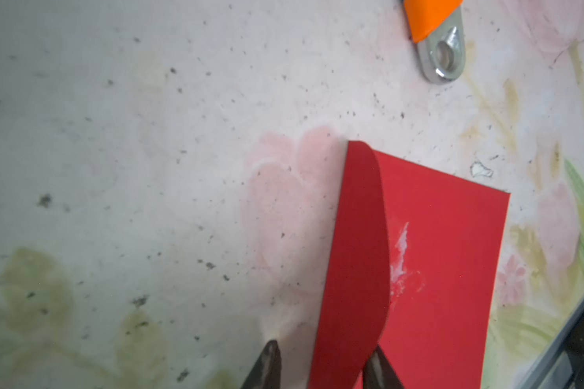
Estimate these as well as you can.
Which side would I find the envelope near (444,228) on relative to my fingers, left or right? Right
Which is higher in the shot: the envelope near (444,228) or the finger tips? The envelope near (444,228)
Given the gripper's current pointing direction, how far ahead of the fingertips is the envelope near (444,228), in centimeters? 5.4 cm
